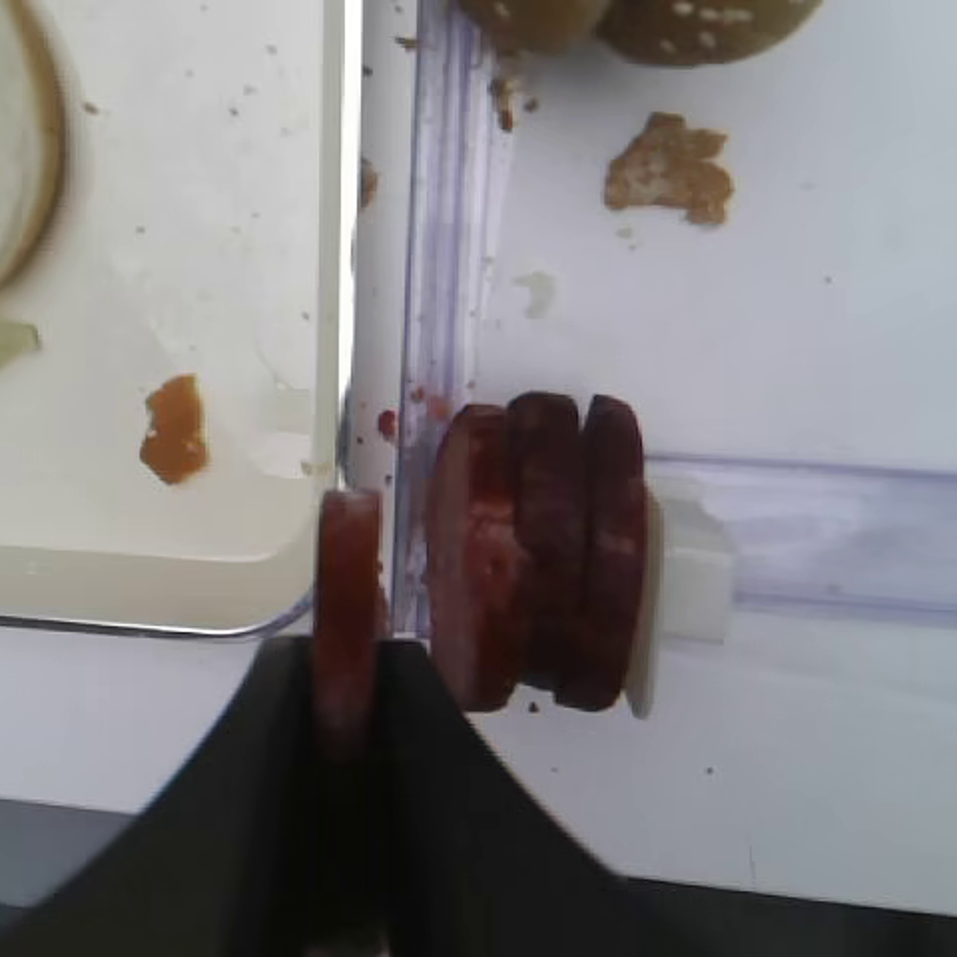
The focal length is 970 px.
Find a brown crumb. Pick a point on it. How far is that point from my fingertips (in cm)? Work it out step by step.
Where the fingertips would meet: pixel (342, 647), depth ≈ 12.2 cm
Brown crumb: pixel (666, 168), depth ≈ 20.7 cm
Forward = object depth - fingertip depth = 20.7 - 12.2 = 8.5 cm
Right of the fingertips ≈ 6.8 cm
Down from the fingertips ≈ -8.4 cm
Distance = √(forward² + right² + down²) = √(8.5² + 6.8² + (-8.4)²) = 13.7 cm
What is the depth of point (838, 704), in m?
0.23
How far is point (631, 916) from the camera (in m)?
0.07
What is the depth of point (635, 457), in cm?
17.3
